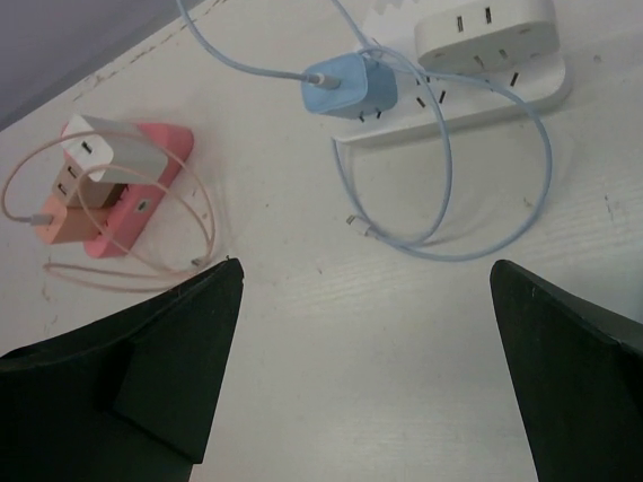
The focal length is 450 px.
The white socket @ (495, 25), when compared with the beige plug @ (61, 217) in the photo, sits on the right.
The white socket @ (495, 25) is the target; the vertical direction the beige plug @ (61, 217) needs to travel in the image is up.
Left/right direction to push the white plug @ (103, 150) to the white socket @ (495, 25): right.
Along the image's vertical axis, the white plug @ (103, 150) is displaced from the white socket @ (495, 25) in this direction: down.
